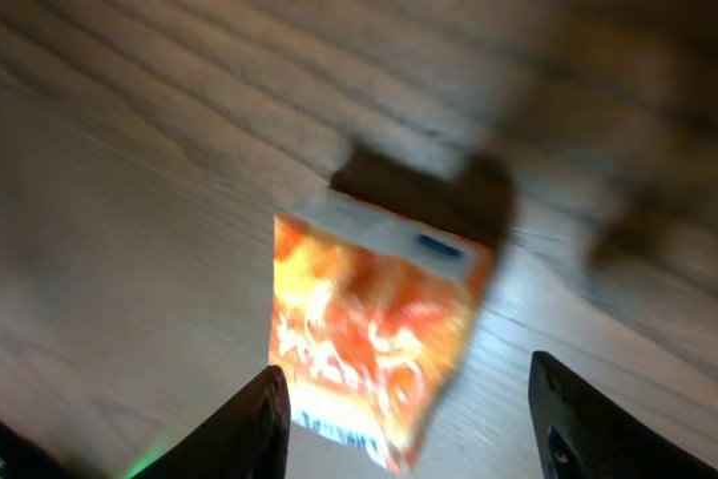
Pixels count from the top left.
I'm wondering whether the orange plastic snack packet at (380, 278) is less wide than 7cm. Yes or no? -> Yes
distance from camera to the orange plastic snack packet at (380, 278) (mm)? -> 102
